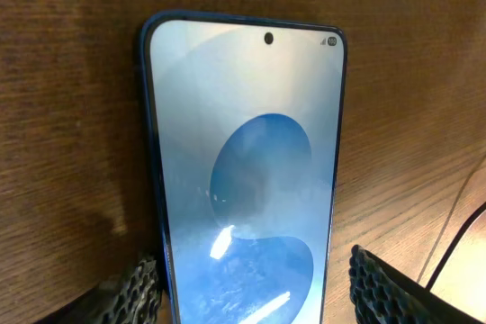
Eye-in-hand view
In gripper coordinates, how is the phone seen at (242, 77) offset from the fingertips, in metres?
left by 0.004, then up by 0.057, then forward by 0.018
